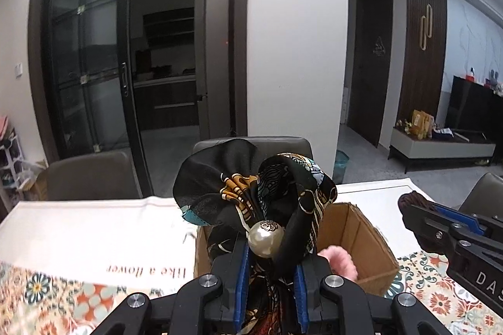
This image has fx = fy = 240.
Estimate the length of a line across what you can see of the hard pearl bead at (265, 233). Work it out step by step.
Real span: about 1.6 cm
Edge pixels: (257, 255), (270, 220)
Apparent span = sqrt((270 - 257)^2 + (255 - 220)^2) = 37 px
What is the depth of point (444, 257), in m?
0.413
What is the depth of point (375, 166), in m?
2.389
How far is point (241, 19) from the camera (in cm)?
108.7
